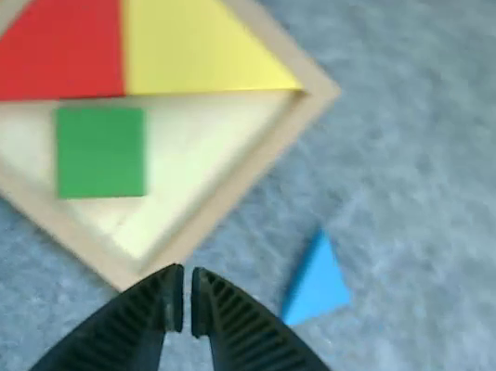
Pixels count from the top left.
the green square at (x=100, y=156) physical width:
3.3 cm
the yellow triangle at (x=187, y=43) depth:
16.2 cm
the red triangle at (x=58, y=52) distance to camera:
15.9 cm
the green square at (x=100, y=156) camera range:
16.5 cm
